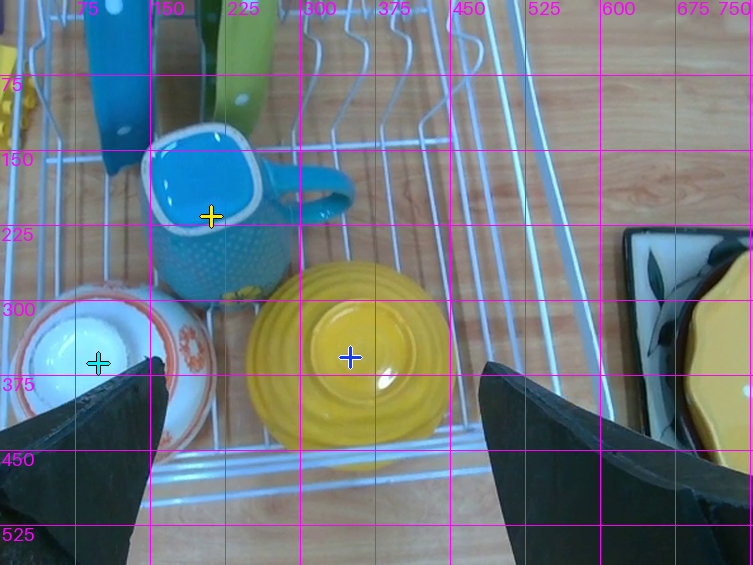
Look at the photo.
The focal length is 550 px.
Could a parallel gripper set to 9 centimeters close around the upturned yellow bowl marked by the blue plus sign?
No.
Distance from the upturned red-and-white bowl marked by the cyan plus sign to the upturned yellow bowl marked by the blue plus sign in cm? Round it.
Roughly 12 centimeters.
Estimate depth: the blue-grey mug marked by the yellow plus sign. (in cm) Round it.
I'd say 24 centimeters.
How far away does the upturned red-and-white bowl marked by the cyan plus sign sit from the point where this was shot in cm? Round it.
That's 26 centimeters.
